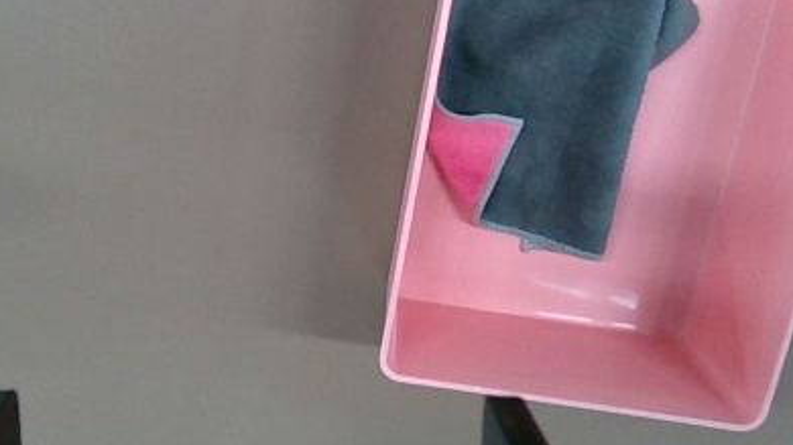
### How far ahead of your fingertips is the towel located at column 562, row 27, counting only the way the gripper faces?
14.1 inches.

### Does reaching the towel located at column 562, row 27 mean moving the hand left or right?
Right.

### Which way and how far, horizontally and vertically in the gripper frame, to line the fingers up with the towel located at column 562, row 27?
6.9 inches to the right, 3.3 inches up.

